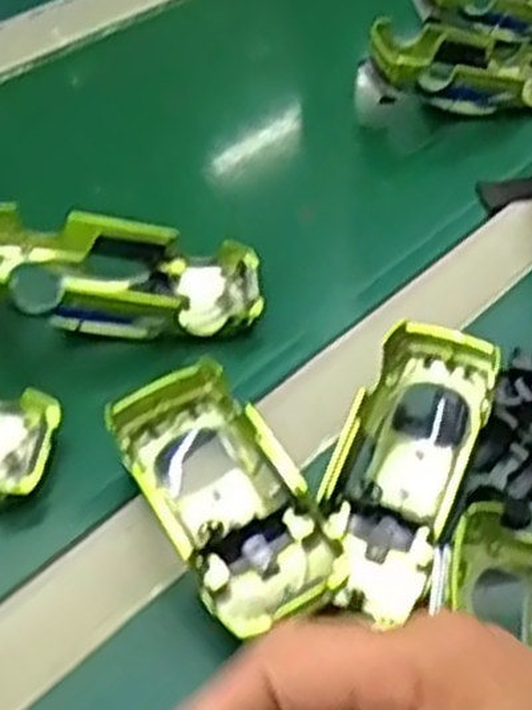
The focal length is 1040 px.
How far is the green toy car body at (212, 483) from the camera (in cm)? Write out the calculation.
Edges: (162, 376), (297, 614)
Real size ≈ 11.0 cm
Size in the image = √((297 - 162)² + (614 - 376)²) = 274 px
Distance from the camera = focal length · real size / size in the image = 1040 · 11.0 / 274 = 41.8 cm
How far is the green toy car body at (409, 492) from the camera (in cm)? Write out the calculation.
Edges: (445, 327), (357, 611)
Real size ≈ 12.6 cm
Size in the image = √((445 - 357)² + (611 - 327)²) = 297 px
Distance from the camera = focal length · real size / size in the image = 1040 · 12.6 / 297 = 44.1 cm
